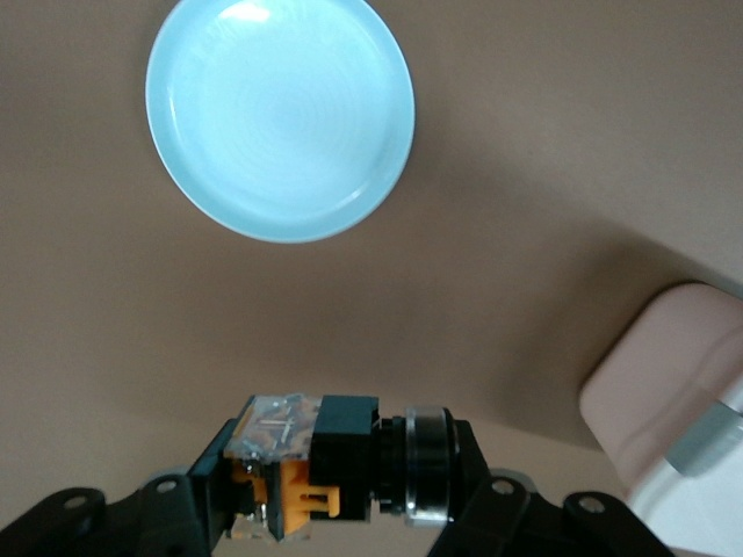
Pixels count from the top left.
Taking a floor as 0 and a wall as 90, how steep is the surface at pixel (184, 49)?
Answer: around 20 deg
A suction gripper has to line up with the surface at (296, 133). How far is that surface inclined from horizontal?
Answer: around 1 deg
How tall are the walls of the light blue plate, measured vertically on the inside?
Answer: around 0.01 m
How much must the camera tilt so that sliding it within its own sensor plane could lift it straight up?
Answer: around 62 deg
